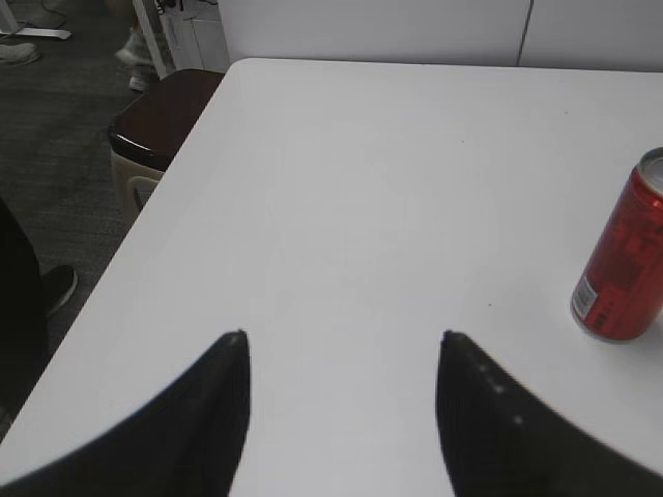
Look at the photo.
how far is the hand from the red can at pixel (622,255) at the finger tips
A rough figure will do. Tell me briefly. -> I'd put it at 26 cm.
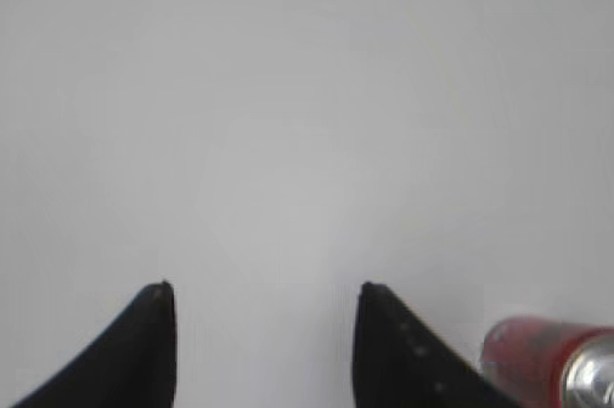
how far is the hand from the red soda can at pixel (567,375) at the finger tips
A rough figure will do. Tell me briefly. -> I'd put it at 18 cm.
